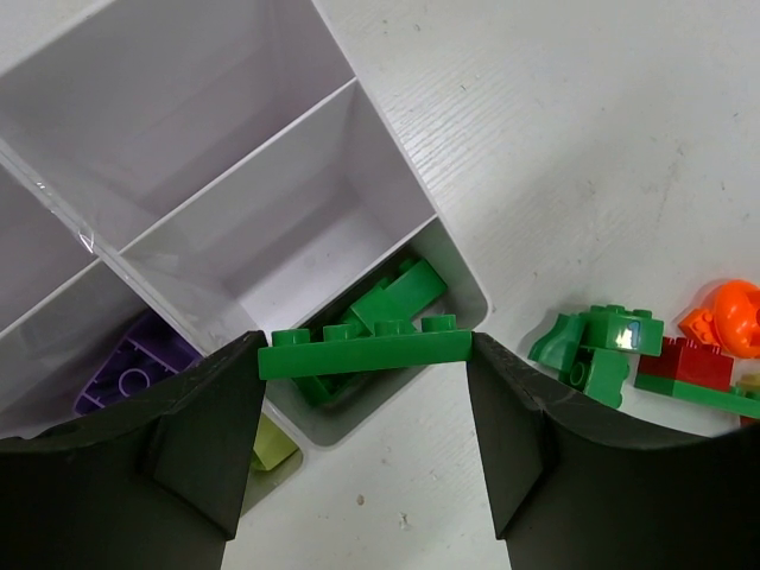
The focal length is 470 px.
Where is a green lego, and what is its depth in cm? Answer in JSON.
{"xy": [293, 356], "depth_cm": 13.4}
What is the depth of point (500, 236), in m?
0.268
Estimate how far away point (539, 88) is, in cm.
27.3
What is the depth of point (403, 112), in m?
0.265
